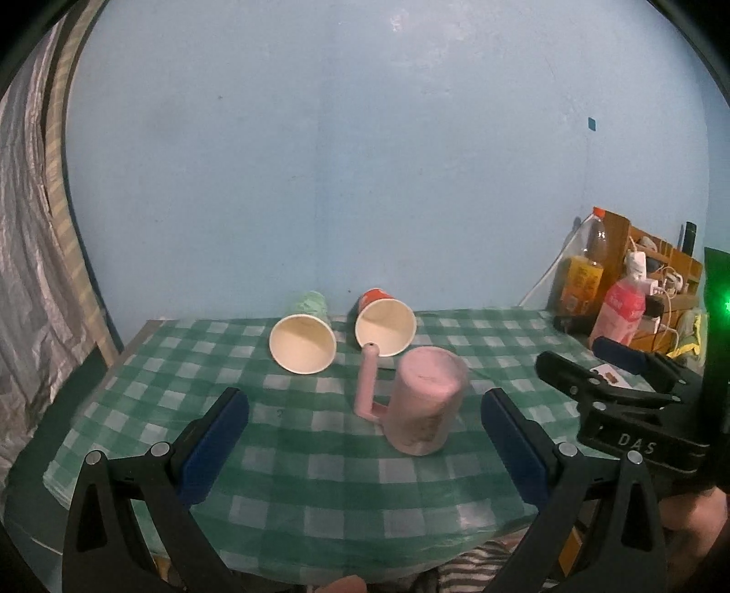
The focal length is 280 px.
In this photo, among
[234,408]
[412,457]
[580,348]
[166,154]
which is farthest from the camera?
[580,348]

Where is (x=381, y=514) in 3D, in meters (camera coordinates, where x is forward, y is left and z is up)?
(0.196, -0.016, -0.180)

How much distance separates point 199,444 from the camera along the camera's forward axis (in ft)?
0.221

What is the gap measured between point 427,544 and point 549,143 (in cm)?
64.4

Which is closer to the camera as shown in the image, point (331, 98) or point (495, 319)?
point (331, 98)

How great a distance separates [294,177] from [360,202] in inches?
4.34

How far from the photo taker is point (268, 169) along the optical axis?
37.3cm

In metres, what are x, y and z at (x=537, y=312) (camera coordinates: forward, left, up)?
(0.533, -0.386, -0.010)

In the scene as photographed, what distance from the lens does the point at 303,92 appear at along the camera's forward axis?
0.322m

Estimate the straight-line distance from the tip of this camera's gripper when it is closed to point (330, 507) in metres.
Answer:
0.159

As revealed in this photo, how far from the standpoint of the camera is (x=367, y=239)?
450 mm

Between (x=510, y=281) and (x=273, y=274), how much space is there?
461mm

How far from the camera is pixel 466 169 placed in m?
0.408

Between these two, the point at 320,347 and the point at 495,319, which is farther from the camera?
the point at 495,319

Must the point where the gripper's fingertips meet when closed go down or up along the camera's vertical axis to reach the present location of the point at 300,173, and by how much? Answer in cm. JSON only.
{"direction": "up", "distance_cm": 23.9}

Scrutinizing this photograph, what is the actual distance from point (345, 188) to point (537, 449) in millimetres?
417

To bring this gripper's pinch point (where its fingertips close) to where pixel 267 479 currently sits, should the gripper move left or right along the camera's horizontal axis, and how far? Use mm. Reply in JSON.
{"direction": "left", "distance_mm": 89}

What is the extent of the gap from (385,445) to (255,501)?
0.144 meters

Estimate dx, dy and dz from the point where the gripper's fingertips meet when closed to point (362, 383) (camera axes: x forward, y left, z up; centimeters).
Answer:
(15.2, 0.0, -4.3)

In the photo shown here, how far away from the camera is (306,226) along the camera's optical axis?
0.425 metres

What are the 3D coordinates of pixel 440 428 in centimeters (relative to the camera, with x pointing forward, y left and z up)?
(23.8, -7.3, -11.2)

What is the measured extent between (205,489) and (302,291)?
0.425 meters

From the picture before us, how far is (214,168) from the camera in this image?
0.356 meters

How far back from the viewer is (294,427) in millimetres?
280

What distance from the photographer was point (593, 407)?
8.5 cm

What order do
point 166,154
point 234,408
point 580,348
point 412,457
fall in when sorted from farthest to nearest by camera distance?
point 580,348, point 166,154, point 412,457, point 234,408
